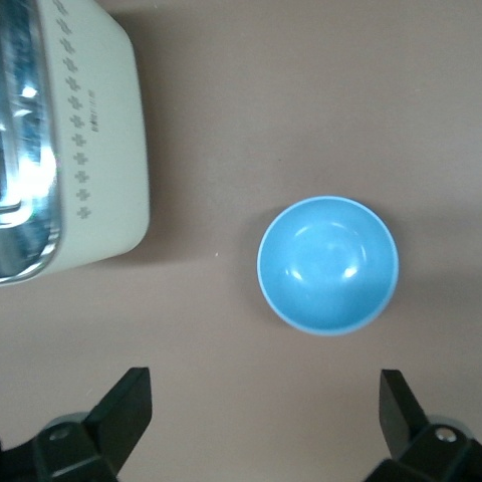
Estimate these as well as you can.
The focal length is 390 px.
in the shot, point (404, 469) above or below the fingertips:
below
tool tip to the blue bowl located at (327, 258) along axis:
25.9 centimeters
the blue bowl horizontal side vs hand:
right
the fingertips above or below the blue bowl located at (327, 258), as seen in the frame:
below
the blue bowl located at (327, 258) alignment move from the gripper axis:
right 5.1 centimeters; up 2.5 centimeters
